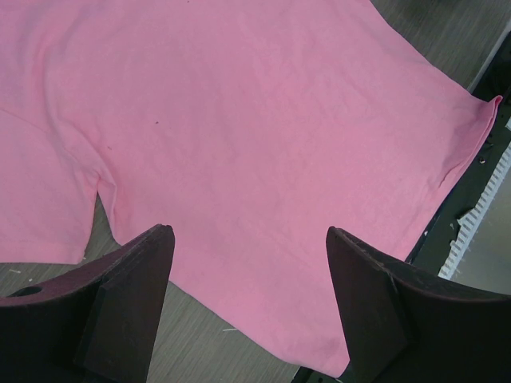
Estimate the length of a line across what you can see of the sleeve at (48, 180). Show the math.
Real span ≈ 13.9 cm
Edges: (48, 133), (48, 262)
Span in pixels = 262 − 133 = 129 px
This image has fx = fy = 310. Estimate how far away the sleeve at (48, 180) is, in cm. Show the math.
Depth = focal length × real span / span in pixels = 310 × 13.9 / 129 = 33.4 cm
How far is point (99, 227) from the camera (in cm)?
34.6
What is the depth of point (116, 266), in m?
0.092
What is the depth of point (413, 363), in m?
0.072
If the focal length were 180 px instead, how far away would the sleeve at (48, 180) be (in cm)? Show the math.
Depth = focal length × real span / span in pixels = 180 × 13.9 / 129 = 19.4 cm
